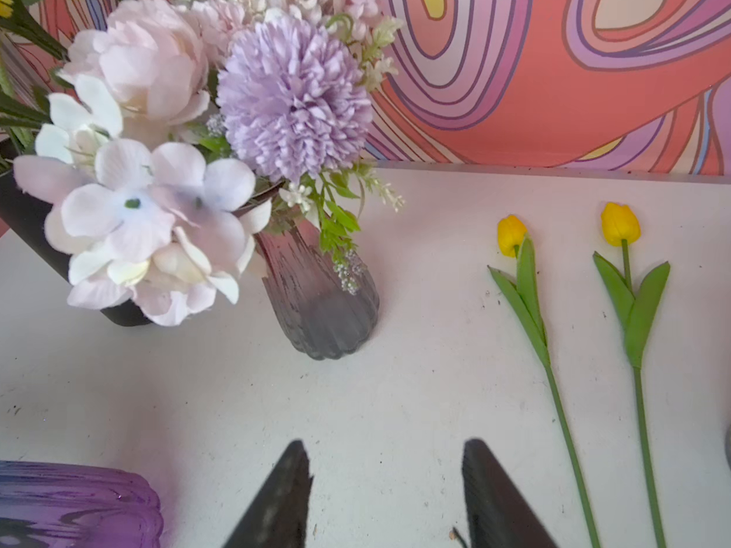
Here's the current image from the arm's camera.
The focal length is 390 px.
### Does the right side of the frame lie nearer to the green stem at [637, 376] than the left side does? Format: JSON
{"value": "yes"}

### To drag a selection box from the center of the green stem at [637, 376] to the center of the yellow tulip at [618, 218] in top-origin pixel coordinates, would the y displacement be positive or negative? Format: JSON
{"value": "negative"}

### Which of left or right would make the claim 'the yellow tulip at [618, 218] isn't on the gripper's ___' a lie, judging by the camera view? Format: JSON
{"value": "right"}

